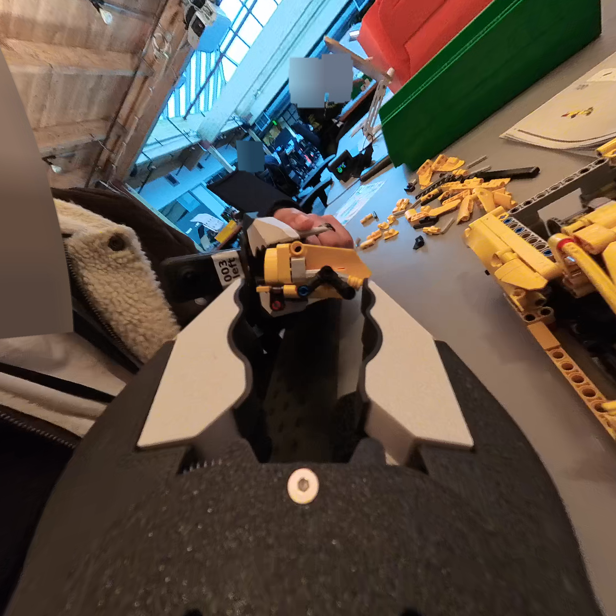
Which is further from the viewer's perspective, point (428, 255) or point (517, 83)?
point (517, 83)

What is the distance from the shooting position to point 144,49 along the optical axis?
374.0cm

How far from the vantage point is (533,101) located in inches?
13.91

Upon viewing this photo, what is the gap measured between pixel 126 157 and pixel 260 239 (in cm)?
643.6

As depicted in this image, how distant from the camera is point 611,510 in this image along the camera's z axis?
0.107m

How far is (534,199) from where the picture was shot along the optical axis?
18.4cm

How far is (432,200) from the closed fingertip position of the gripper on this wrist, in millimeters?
313

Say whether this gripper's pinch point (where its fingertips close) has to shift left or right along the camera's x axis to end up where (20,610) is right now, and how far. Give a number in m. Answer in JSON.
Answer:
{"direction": "left", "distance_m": 0.043}

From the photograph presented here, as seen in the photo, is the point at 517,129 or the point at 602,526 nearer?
the point at 602,526

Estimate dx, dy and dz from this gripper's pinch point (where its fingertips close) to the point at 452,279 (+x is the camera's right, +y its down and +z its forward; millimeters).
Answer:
(140, -12, 95)

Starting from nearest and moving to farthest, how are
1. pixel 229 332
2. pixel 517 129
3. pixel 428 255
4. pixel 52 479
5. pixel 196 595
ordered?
pixel 196 595 < pixel 229 332 < pixel 52 479 < pixel 428 255 < pixel 517 129

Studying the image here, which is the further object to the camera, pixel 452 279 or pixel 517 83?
pixel 517 83

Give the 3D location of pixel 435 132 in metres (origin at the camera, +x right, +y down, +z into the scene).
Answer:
(0.215, -0.295, 0.435)

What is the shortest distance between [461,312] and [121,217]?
0.411 metres

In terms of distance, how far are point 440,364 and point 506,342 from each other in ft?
0.444

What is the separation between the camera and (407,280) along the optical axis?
11.59 inches

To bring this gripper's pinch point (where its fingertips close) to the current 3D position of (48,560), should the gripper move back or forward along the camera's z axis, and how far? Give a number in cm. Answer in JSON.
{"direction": "back", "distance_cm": 10.8}

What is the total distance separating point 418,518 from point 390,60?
1.130 m

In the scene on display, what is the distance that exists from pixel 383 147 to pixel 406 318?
82.8 cm

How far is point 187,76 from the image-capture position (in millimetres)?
4966

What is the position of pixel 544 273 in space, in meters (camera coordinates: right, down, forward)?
(0.128, -0.019, 0.140)

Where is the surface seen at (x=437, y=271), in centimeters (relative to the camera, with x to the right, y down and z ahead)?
(13.4, -3.8, 26.9)

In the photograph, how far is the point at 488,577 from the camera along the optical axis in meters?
0.039

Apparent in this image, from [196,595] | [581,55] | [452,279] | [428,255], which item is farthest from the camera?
[581,55]

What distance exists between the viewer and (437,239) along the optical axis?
0.305 metres

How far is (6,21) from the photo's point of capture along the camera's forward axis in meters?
2.498

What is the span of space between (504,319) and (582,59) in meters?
0.419
